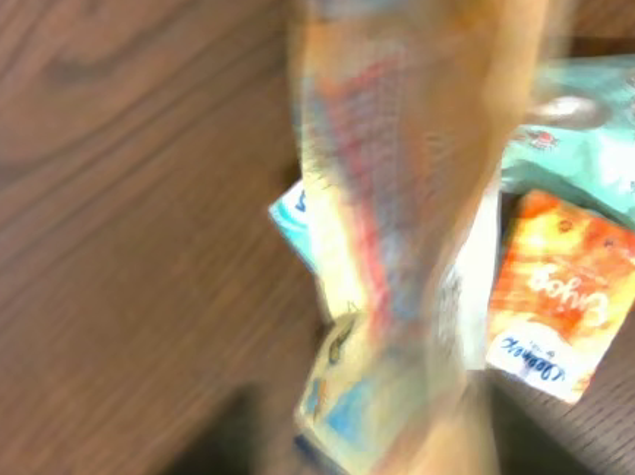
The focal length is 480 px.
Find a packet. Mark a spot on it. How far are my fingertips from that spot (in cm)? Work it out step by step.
Where the fingertips would meet: pixel (356, 419), depth ~ 9.5 cm
Packet: pixel (577, 263), depth ~ 18.6 cm
Forward = object depth - fingertip depth = 18.6 - 9.5 = 9.1 cm
Right of the fingertips ~ 8.7 cm
Down from the fingertips ~ -2.7 cm
Distance = sqrt(forward**2 + right**2 + down**2) = sqrt(9.1**2 + 8.7**2 + (-2.7)**2) = 12.9 cm
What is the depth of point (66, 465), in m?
0.272
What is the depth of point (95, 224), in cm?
26.1
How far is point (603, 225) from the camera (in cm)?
18.3
